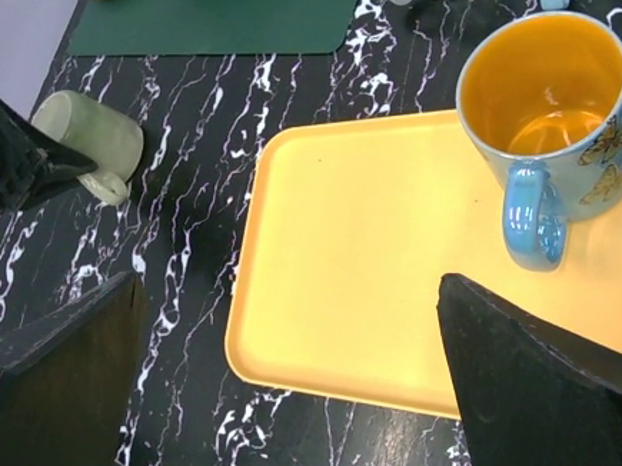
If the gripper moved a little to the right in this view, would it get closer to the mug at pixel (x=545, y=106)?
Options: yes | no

yes

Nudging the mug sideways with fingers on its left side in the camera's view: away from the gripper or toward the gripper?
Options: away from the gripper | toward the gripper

away from the gripper

